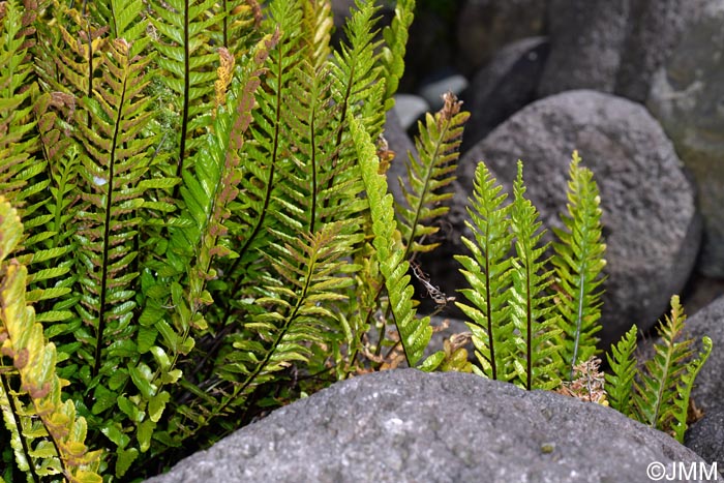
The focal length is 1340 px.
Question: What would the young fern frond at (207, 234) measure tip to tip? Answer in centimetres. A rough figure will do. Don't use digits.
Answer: thirty-five centimetres

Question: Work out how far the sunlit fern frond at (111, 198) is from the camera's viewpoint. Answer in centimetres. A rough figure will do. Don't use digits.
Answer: one hundred fifteen centimetres

